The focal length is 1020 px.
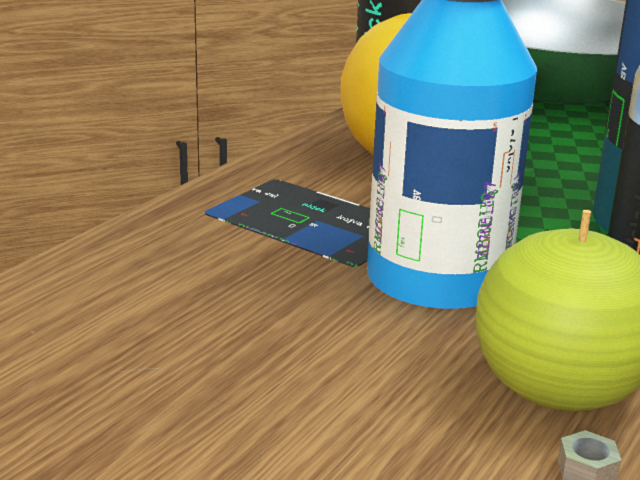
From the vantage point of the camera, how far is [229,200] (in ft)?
1.57

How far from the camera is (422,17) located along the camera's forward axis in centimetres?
36.4

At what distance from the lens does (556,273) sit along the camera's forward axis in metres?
0.31

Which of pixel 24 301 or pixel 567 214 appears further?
pixel 567 214

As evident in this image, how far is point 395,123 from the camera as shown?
37.1cm

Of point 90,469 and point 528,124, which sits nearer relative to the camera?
point 90,469

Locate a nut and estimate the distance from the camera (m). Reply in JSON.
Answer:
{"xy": [588, 457], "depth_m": 0.309}

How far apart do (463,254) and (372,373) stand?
0.06 meters

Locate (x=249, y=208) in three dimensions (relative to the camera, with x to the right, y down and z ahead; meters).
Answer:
(-0.033, -0.015, 0.472)

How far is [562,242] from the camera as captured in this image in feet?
1.05

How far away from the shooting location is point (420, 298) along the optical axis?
392 millimetres

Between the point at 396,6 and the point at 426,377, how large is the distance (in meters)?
0.27

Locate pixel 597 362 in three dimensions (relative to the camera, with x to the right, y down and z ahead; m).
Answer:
(0.083, 0.037, 0.304)

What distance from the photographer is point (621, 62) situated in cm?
43.7

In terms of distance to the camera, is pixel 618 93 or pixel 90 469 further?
pixel 618 93

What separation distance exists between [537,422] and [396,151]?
111 mm

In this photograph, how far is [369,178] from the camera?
1.680ft

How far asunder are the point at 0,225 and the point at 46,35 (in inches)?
11.20
